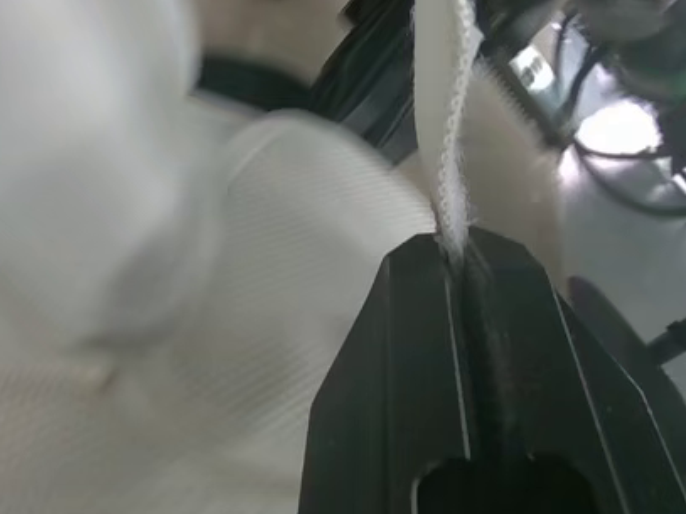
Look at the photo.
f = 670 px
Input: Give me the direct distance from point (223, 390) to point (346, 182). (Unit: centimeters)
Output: Approx. 5.2 centimetres.
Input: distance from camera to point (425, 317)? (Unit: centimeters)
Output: Approx. 6.9 centimetres.
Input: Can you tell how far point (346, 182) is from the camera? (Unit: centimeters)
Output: Approx. 13.8 centimetres.
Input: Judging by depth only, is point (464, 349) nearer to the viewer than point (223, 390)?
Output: Yes.
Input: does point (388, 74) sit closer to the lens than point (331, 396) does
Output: No.
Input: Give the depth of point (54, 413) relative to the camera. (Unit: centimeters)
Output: Approx. 10.3 centimetres.
